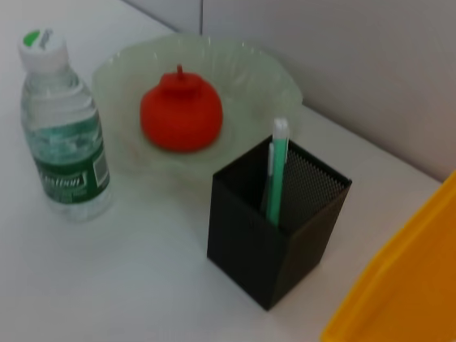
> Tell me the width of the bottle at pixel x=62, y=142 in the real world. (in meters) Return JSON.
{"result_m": 0.059}
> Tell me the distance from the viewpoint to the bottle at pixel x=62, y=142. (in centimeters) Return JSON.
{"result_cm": 38.1}
